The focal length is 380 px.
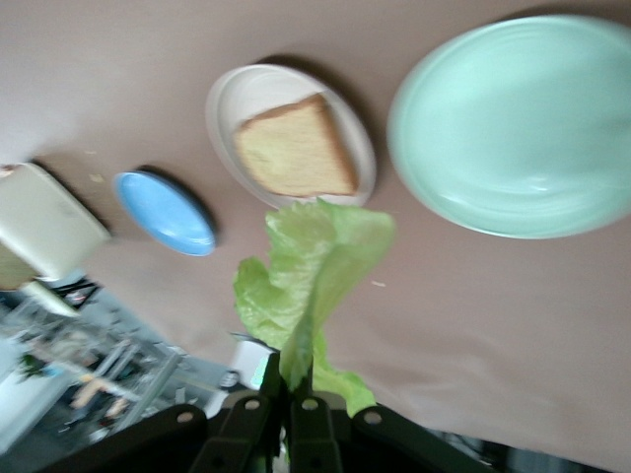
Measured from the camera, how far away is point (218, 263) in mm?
785

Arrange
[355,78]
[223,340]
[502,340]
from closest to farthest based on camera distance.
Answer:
[355,78]
[502,340]
[223,340]

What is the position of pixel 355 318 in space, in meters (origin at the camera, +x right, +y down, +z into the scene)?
(0.067, 0.145, 0.689)

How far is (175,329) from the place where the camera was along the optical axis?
1351mm

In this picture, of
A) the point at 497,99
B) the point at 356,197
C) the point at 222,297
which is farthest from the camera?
the point at 222,297

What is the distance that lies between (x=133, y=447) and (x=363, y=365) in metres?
0.775

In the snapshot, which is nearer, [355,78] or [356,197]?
[355,78]

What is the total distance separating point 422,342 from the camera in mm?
643

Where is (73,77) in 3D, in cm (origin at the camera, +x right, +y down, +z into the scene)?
(-35.3, -23.2, 54.5)

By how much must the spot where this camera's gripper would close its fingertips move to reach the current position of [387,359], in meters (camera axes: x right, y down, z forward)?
(0.147, 0.177, 0.582)

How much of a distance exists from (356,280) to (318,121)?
262 millimetres

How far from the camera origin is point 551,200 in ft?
1.120

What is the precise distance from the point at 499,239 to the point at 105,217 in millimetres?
837

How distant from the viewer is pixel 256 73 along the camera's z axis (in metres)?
0.380

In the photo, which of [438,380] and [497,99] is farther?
[438,380]

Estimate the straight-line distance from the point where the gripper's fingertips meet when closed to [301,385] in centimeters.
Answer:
3.5

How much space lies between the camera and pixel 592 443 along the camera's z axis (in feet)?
2.085

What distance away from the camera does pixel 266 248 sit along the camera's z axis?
65.2cm

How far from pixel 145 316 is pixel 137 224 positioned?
72.0cm

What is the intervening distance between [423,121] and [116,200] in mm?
674

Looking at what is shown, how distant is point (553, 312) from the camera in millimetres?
456

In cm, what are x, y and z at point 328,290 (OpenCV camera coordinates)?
(0.4, 2.0, 14.7)

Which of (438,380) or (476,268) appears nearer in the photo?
(476,268)

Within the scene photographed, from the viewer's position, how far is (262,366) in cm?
97.7

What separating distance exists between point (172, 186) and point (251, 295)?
50.9 cm

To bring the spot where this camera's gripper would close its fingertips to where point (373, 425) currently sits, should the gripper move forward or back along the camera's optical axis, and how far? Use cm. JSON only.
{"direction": "back", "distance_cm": 5.9}

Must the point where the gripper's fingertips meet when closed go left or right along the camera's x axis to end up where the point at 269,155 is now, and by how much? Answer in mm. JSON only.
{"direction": "left", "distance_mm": 46}
